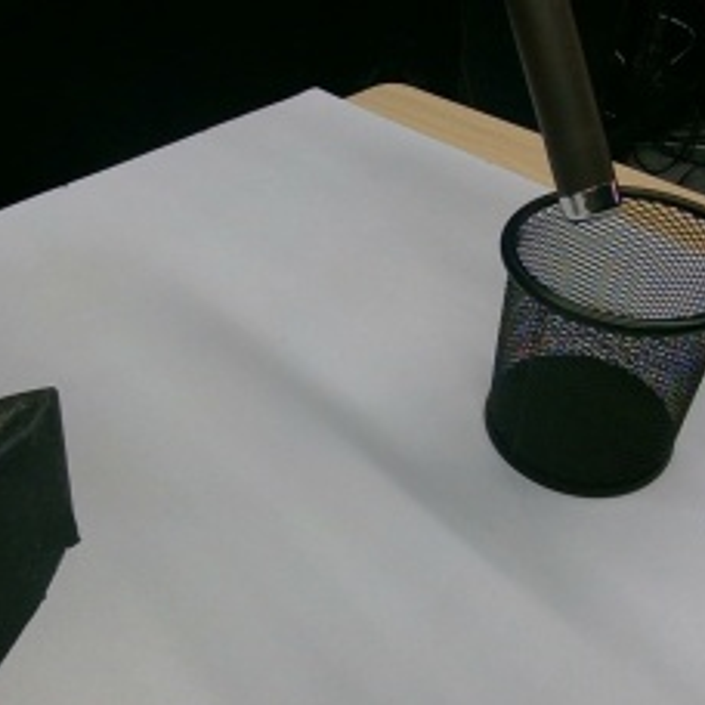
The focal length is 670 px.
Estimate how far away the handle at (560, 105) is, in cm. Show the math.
Physical span: about 1.7 cm
Endpoints: (537, 112), (591, 97)
Span in the image = sqrt((591 - 537)^2 + (112 - 97)^2) = 56 px
Depth = focal length * physical span / span in the image = 670 * 1.7 / 56 = 20.3 cm
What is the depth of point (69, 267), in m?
0.42
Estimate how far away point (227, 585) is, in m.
0.26
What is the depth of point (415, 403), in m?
0.33
